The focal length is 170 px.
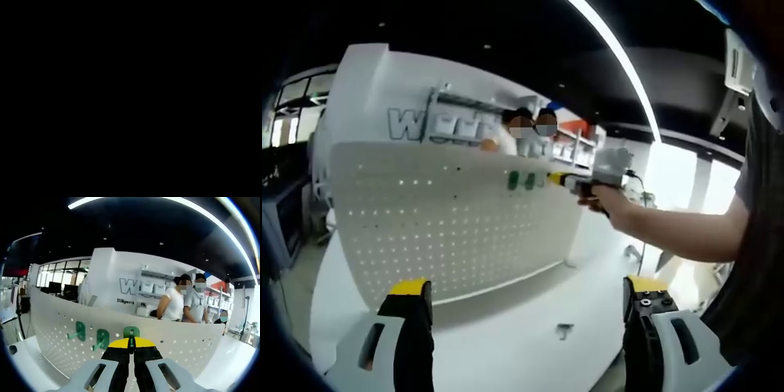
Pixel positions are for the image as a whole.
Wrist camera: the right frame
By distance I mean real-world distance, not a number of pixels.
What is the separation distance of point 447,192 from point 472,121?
2117 millimetres

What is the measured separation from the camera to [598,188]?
0.308 m

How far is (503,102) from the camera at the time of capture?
281.5 centimetres

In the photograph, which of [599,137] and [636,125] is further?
[599,137]

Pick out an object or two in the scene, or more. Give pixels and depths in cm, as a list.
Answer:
- white table [506,327]: 33.0 cm
- white pegboard mounting plate [449,221]: 31.3 cm

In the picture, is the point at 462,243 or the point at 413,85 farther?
the point at 413,85

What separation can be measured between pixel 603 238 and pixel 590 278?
0.452 meters

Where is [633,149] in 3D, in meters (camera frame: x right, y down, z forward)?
(3.452, -1.589, 4.595)

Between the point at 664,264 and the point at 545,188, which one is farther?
the point at 664,264

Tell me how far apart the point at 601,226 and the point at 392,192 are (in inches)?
49.47

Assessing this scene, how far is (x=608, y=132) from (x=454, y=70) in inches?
192.50

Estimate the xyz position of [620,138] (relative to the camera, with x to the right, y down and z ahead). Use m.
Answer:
(3.161, -2.034, 4.886)

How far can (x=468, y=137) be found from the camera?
2.111m

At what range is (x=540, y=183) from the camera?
438 millimetres

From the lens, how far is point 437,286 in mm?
330

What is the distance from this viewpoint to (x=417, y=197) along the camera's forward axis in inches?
10.18

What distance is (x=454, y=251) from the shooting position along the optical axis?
0.339m

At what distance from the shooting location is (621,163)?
27.1 centimetres
